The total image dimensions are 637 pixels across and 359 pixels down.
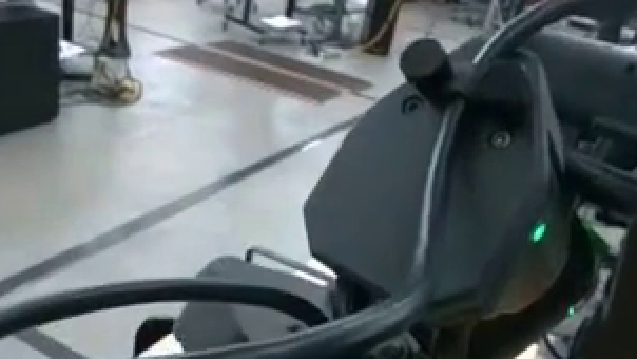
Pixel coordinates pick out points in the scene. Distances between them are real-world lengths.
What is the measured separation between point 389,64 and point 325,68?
1.860 ft

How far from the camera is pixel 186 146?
351.2cm

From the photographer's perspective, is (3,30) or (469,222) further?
(3,30)

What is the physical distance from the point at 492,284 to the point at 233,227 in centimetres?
266.8

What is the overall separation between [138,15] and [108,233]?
343.3 centimetres

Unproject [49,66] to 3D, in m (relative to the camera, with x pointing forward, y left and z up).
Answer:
(3.347, 1.317, 0.547)

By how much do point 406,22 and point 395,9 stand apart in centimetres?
24.9

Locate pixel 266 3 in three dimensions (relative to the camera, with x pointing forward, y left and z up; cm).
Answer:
(583.2, 43.7, 143.4)

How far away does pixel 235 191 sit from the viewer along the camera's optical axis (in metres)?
3.129

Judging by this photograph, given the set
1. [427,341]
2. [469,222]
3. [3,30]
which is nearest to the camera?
[469,222]

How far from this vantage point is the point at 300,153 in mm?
3689

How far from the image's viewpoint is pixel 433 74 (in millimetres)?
197

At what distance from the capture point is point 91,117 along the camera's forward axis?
365.1cm

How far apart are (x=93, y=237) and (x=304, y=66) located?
303.2cm

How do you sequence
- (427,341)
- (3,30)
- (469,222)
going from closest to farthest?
(469,222)
(427,341)
(3,30)

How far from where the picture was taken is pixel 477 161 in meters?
0.190

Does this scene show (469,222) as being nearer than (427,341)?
Yes

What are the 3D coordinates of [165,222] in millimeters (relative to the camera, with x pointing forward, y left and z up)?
(2741, 621, -178)

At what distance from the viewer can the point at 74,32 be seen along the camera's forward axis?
4.439m

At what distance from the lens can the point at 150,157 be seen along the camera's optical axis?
332.2 centimetres

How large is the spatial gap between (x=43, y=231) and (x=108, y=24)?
2.047 m

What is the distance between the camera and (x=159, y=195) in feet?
9.675

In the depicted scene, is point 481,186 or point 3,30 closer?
point 481,186
